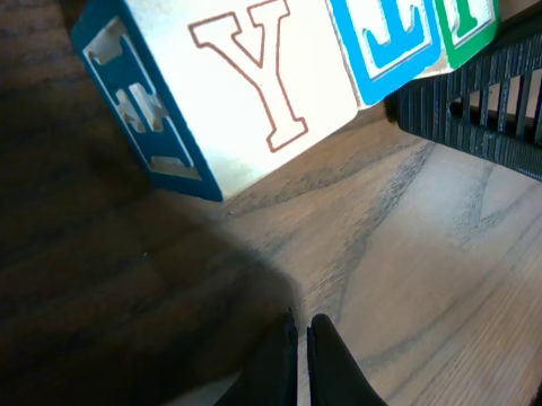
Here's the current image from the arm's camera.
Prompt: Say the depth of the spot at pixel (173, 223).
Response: 0.078 metres

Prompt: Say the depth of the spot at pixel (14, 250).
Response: 0.064 metres

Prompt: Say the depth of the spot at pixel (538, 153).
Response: 0.095 metres

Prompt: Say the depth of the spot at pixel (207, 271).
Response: 0.084 metres

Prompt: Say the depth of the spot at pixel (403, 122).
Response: 0.110 metres

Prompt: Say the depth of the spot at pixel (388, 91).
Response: 0.067 metres

